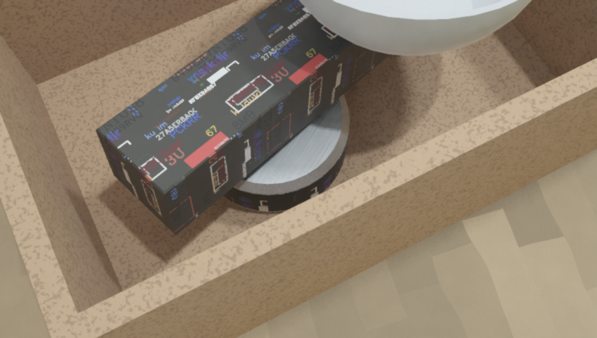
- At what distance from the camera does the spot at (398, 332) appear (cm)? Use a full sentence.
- From where the picture was taken, the spot at (398, 332) is about 33.4 centimeters away.
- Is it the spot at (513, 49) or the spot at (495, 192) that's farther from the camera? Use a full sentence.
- Of the pair the spot at (513, 49) and the spot at (495, 192), the one farther out is the spot at (513, 49).
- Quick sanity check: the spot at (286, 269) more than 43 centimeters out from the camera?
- Nope.
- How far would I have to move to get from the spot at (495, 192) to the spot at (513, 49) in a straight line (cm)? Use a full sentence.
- The spot at (495, 192) and the spot at (513, 49) are 10.9 centimeters apart.
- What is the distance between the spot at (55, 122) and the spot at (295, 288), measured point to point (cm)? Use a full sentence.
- As the crow flies, the spot at (55, 122) to the spot at (295, 288) is 18.1 centimeters.
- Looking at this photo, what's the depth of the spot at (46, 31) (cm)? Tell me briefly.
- The spot at (46, 31) sits 35.6 centimeters from the camera.
